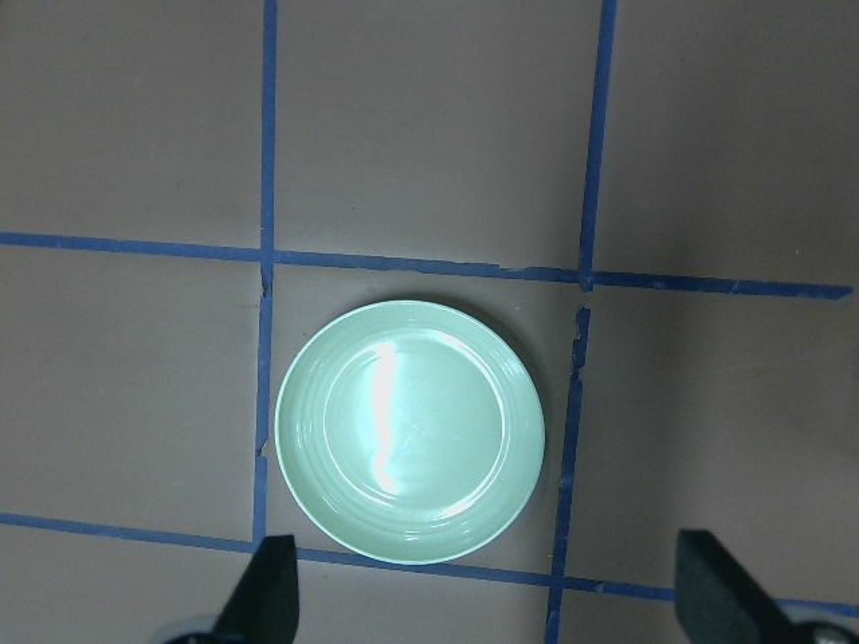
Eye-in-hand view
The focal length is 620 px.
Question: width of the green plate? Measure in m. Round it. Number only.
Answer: 0.21

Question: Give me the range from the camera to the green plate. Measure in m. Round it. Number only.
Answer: 0.48

